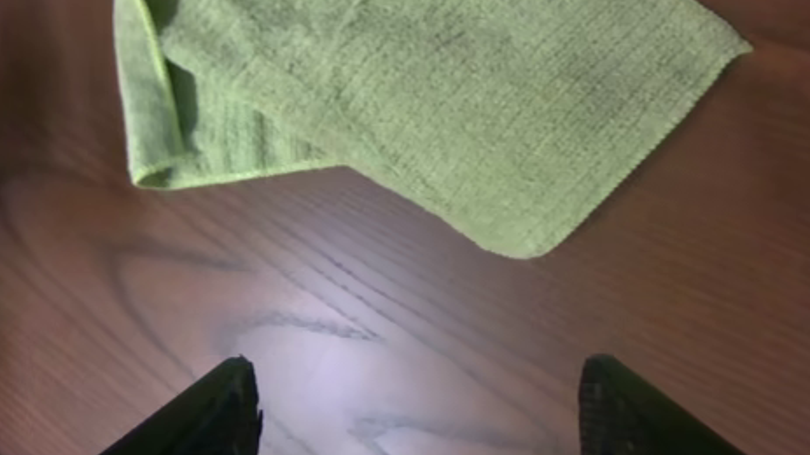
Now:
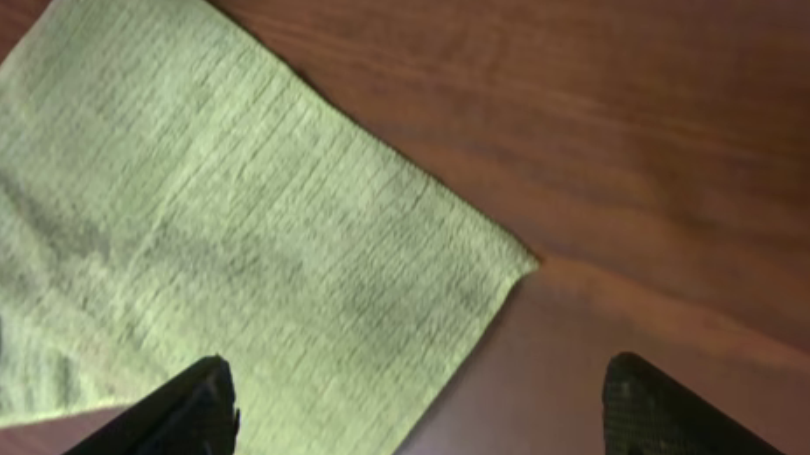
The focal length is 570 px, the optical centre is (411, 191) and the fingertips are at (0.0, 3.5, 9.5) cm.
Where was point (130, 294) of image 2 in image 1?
[337, 60]
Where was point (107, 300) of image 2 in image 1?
[314, 65]
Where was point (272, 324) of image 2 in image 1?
[484, 87]
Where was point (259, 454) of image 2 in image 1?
[461, 207]
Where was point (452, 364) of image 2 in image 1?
[663, 130]
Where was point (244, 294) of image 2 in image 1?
[454, 61]
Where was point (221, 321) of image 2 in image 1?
[431, 84]
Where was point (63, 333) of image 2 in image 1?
[270, 95]
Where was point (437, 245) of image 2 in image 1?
[650, 25]
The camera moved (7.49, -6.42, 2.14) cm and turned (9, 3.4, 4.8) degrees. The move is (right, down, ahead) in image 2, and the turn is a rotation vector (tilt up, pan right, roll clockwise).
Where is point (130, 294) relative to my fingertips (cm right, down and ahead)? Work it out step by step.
In image 1: (337, 60)
Lens distortion: small
Corrected for the turn = (337, 60) rotated by (-9, -3.4, -4.8) degrees = (297, 159)
Disparity in x = 297 − 130 = 167 px
Pixels from centre = 297 − 411 = -114 px
Depth = (focal length × move right − pixels from centre × move ahead) / disparity = (570 × 7.49 − (-114) × 2.14) / 167 = (4269.3 − (-243.96)) / 167 = 4513.26 / 167 = 27.0 cm
Right of the camera = (x − centre x) × depth / focal length = (130 − 411) × 27.0 / 570 = -13.3 cm
Down from the camera = (y − centre y) × depth / focal length = (294 − 191) × 27.0 / 570 = 4.9 cm
From the fingertips = (right, down, depth) − fingertips = (-13.3, 4.9, 27.0) − (0.0, 3.5, 9.5) = (-13.3, 1.4, 17.5) cm
If I closed now, would that point be between the fingertips? no
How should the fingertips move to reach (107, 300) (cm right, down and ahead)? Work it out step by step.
In image 1: (314, 65)
Lens distortion: small
Corrected for the turn = (314, 65) rotated by (-9, -3.4, -4.8) degrees = (275, 165)
Disparity in x = 275 − 107 = 168 px
Pixels from centre = 275 − 411 = -136 px
Depth = (focal length × move right − pixels from centre × move ahead) / disparity = (570 × 7.49 − (-136) × 2.14) / 168 = (4269.3 − (-291.04)) / 168 = 4560.34 / 168 = 27.1 cm
Right of the camera = (x − centre x) × depth / focal length = (107 − 411) × 27.1 / 570 = -14.5 cm
Down from the camera = (y − centre y) × depth / focal length = (300 − 191) × 27.1 / 570 = 5.2 cm
From the fingertips = (right, down, depth) − fingertips = (-14.5, 5.2, 27.1) − (0.0, 3.5, 9.5) = (-14.5, 1.7, 17.6) cm
If I closed now, would that point be between the fingertips? no
